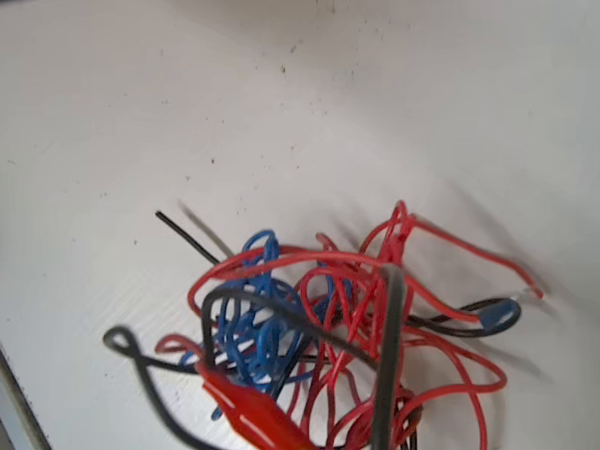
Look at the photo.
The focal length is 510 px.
**As seen in the photo, which lies farther from the camera: the point at (x=343, y=269) or the point at (x=59, y=414)? Answer in a sentence.**
Of the two, the point at (x=343, y=269) and the point at (x=59, y=414), the farther is the point at (x=59, y=414).

**Could you estimate how far the point at (x=327, y=54) is from the camera? Report lengths in centimetres. Answer in a sentence.**
The point at (x=327, y=54) lies at roughly 28.7 centimeters from the camera.

**What distance is the point at (x=177, y=402) from the camera at? Report lengths in centimetres. Answer in a sentence.**
From the lens, the point at (x=177, y=402) is about 26.3 centimeters away.

**Depth reading at the point at (x=129, y=302)? Report lengths in centimetres. Answer in a sentence.**
The z-distance from the camera to the point at (x=129, y=302) is 28.6 centimeters.

